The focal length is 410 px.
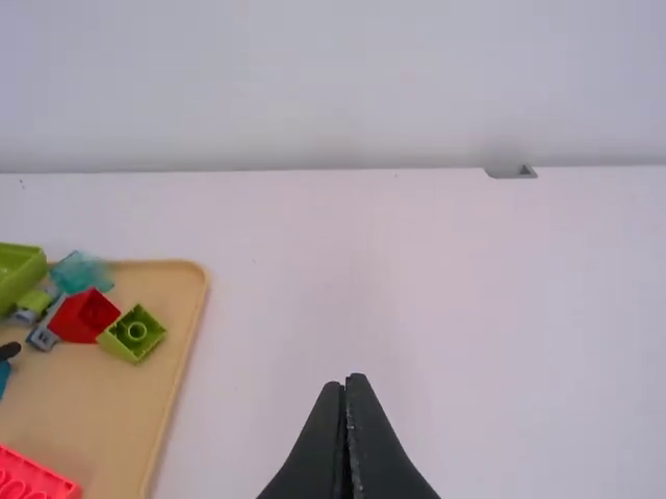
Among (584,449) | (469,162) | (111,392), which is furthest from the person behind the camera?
(469,162)

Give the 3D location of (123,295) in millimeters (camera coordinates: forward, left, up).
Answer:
(354, 192, -37)

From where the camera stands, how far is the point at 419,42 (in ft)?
1.56

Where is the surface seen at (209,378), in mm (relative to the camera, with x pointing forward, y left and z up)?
(296, 97, -92)

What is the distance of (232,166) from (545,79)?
425 mm

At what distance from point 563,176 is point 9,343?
0.61 m

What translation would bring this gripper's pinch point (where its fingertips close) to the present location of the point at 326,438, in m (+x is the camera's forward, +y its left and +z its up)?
(-0.029, 0.003, 0.005)

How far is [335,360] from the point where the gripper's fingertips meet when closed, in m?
0.22

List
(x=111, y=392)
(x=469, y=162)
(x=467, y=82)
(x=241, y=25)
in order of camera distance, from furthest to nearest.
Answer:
(x=469, y=162) → (x=467, y=82) → (x=241, y=25) → (x=111, y=392)

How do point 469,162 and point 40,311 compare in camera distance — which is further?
point 469,162

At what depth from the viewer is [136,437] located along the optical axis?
259 millimetres

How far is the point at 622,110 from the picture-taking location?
1.760 feet

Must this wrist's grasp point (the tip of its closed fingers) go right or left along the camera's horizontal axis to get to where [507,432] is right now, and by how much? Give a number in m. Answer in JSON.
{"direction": "right", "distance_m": 0.109}

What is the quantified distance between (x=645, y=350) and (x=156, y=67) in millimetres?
574

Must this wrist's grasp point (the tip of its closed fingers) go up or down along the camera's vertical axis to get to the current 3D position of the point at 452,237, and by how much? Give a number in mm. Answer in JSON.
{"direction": "up", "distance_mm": 51}

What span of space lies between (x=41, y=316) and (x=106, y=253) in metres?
0.10

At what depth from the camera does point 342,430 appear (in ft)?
0.23

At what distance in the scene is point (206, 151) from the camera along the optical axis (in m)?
0.55

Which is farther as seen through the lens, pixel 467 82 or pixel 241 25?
pixel 467 82

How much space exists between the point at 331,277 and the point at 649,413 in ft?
0.85

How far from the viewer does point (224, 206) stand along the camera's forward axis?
47.2 cm

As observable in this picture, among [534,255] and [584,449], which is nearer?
[584,449]

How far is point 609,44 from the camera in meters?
0.48

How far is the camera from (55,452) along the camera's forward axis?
9.87 inches

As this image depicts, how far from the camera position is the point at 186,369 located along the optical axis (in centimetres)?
30.2

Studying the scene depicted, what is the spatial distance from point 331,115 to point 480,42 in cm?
19.8

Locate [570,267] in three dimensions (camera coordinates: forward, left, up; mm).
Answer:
(394, -223, -14)
